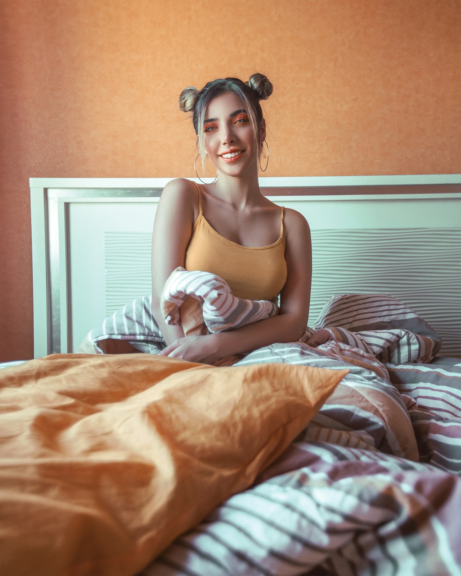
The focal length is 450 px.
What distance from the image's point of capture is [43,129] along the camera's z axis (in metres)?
1.84

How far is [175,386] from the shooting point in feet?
1.46

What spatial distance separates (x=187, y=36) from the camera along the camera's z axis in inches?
71.4

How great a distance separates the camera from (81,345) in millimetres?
1049

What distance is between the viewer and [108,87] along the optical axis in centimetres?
182

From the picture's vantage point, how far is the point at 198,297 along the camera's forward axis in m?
0.85

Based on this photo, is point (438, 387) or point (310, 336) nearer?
point (438, 387)

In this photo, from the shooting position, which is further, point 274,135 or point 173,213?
point 274,135

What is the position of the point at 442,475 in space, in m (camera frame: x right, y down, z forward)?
(0.15, 0.13, 0.32)

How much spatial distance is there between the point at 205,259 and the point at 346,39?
129 centimetres

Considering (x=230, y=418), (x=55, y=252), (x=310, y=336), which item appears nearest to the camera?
(x=230, y=418)

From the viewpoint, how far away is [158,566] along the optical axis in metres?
0.29

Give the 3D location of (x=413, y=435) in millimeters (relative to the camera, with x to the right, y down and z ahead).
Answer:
(235, 190, 578)

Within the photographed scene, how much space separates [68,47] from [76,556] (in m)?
2.00

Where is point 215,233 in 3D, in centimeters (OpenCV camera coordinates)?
(-4, -14, 114)

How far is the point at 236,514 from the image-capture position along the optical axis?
319 millimetres

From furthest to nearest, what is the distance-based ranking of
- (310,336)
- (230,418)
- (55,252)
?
(55,252), (310,336), (230,418)

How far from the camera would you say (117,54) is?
181 cm

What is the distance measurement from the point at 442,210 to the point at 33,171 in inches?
63.4

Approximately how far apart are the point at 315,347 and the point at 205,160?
3.65 feet

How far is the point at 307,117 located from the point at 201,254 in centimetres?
104

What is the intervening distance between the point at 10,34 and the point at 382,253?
5.61ft

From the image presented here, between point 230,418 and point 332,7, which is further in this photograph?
point 332,7
